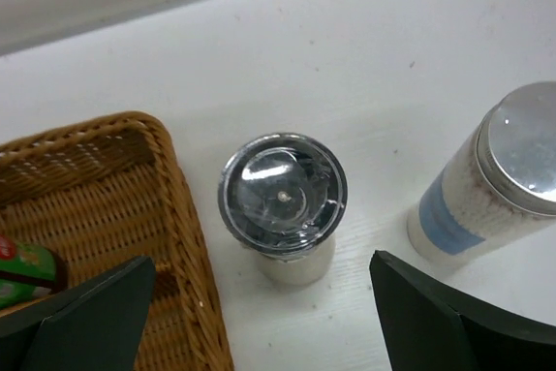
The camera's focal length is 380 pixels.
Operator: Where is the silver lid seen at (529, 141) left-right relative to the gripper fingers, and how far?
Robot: right 0.114 meters
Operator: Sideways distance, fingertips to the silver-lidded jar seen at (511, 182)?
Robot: right 0.104 meters
